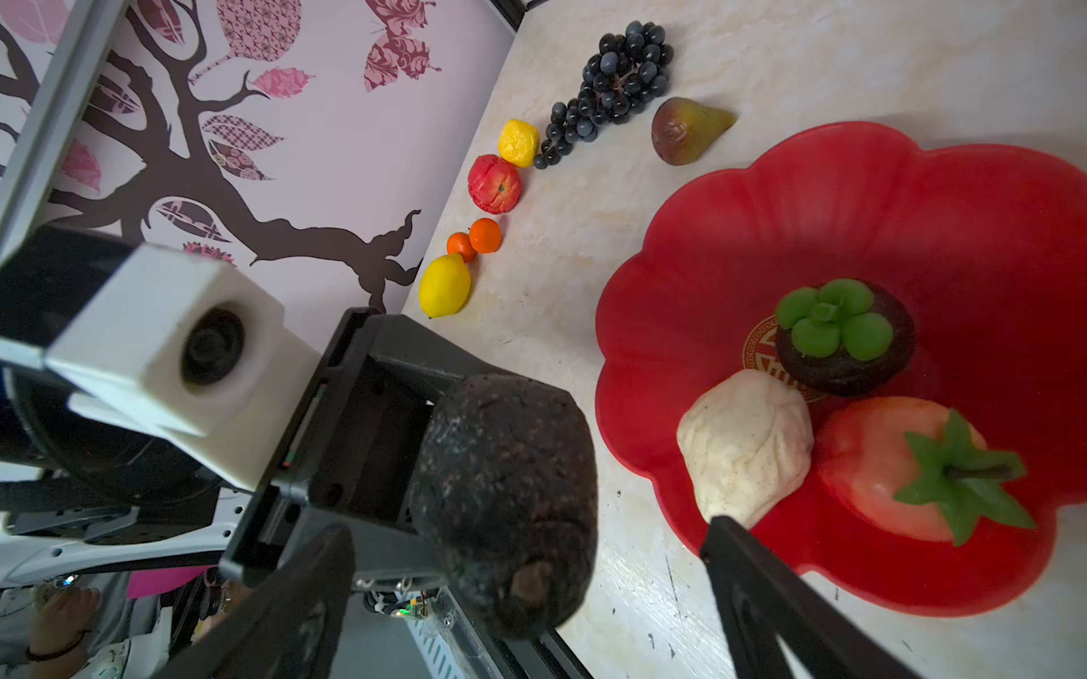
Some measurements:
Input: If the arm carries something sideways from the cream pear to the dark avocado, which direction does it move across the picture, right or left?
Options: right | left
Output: left
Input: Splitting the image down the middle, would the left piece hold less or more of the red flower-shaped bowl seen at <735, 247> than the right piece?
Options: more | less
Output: less
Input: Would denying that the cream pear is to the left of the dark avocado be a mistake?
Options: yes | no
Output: no
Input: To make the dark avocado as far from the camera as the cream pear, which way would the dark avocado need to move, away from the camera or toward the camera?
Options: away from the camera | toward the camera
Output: away from the camera
